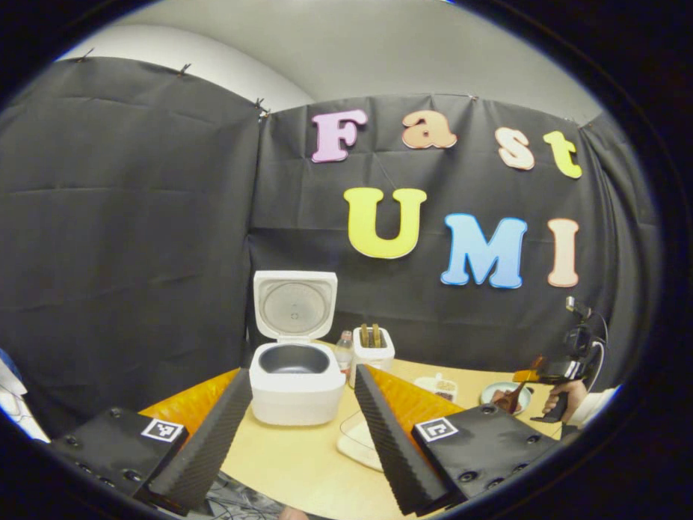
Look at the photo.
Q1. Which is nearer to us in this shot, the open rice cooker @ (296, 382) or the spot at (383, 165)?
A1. The open rice cooker @ (296, 382).

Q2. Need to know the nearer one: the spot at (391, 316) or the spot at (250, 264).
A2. The spot at (391, 316).

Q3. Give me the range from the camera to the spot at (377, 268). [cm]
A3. 107.6 cm.

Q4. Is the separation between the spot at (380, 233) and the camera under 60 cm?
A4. No.

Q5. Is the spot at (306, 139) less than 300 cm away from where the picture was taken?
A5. Yes.

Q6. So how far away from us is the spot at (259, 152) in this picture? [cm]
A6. 130.3 cm.

